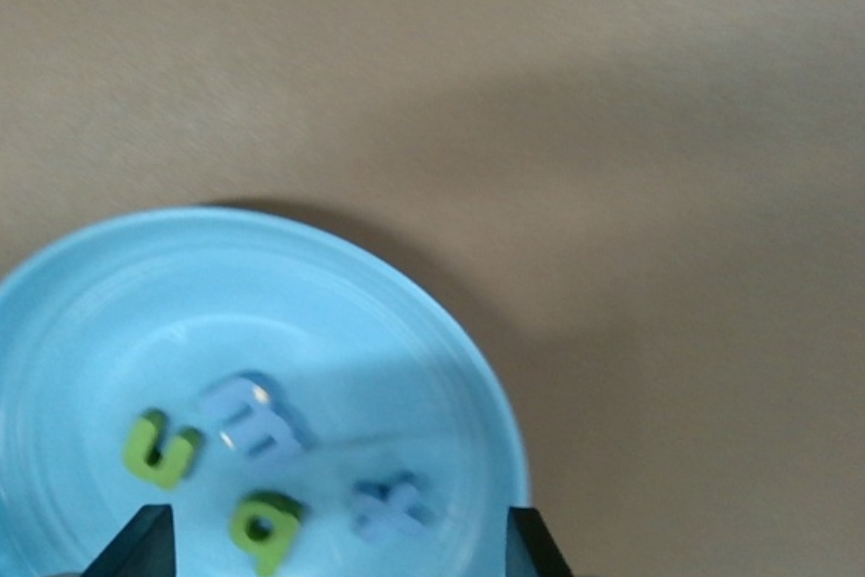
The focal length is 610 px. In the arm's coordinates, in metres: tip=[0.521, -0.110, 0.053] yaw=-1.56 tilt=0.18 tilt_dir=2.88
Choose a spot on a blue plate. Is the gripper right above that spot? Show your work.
Blue plate: pixel (30, 339)
Going straight down, the gripper lands at: (356, 447)
Gap right in the picture ≈ -0.110 m
Gap up in the picture ≈ 0.043 m
Picture right, in the arm's axes = (cos(yaw), sin(yaw)) = (cos(-1.56), sin(-1.56)) = (0.011, -1.000)
Picture up, in the arm's axes = (-sin(yaw), cos(yaw)) = (1.000, 0.011)
Move = gap right × picture right + gap up × picture up = -0.110 × (0.011, -1.000) + 0.043 × (1.000, 0.011) = (0.042, 0.110) m
New position = tip + move = (0.521, -0.110) + (0.042, 0.110) = (0.563, 0.000) m
Distance to move = √(0.042² + 0.110²) = 0.118 m
Lined up (within 0.02 m)? 0.118 ≥ 0.02, so no
